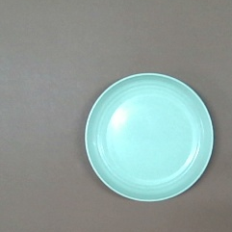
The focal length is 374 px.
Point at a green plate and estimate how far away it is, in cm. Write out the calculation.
Pixel: (149, 136)
Edges: (85, 137), (214, 137)
Apparent span = 214 - 85 = 129 px
Actual span ≈ 20.2 cm
Depth = focal length · actual span / apparent span = 374 · 20.2 / 129 = 58.6 cm
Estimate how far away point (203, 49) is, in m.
0.590
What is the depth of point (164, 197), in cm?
59.5
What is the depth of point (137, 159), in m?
0.608
